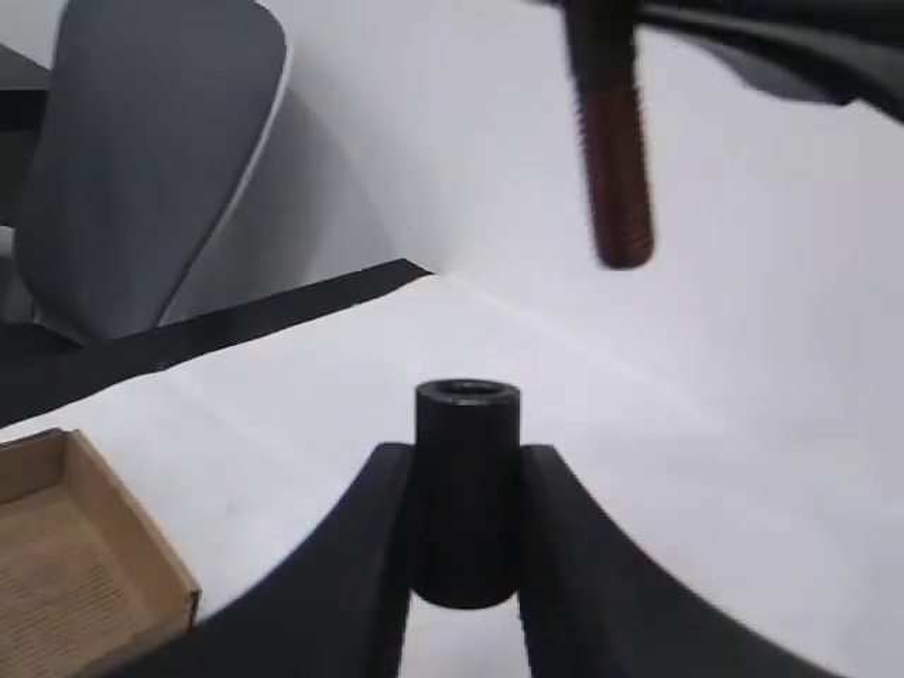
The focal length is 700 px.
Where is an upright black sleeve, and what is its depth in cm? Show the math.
Position in the image: (468, 424)
Opposite edges: (461, 608), (469, 379)
Size in the image = sqrt((469 - 461)^2 + (608 - 379)^2) = 229 px
Physical size: about 3.5 cm
Depth = focal length * physical size / size in the image = 700 * 3.5 / 229 = 10.7 cm
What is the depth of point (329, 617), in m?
0.068
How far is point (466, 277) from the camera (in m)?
0.844
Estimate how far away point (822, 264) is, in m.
0.613
